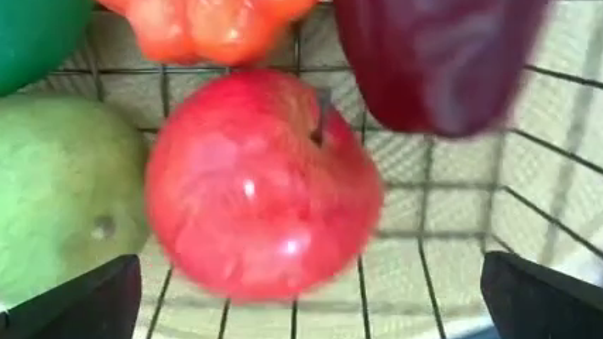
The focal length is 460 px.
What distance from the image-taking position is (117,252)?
0.162 metres

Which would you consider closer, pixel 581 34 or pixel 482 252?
pixel 581 34

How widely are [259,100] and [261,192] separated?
0.090 ft

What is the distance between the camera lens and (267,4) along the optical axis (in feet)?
0.444

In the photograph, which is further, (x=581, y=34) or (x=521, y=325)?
(x=581, y=34)

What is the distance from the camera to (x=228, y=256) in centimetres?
13.2

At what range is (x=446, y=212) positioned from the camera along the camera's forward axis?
219 millimetres

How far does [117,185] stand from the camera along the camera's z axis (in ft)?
0.516

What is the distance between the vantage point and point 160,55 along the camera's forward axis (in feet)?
0.462

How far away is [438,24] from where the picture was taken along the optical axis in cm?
13.6

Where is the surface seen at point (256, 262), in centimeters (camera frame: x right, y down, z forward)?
(-1.3, 2.7, 13.1)

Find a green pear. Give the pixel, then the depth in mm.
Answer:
[40,198], 143 mm

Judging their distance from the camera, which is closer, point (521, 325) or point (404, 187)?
point (521, 325)

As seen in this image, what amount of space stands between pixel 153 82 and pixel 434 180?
133mm

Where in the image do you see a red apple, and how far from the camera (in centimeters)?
(264, 184), 12.8 centimeters

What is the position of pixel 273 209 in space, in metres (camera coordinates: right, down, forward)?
(-0.008, 0.011, 0.128)

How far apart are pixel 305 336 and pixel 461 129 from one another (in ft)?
0.488

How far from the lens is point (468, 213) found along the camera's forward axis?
0.718ft

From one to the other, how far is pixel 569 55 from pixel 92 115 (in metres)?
0.187
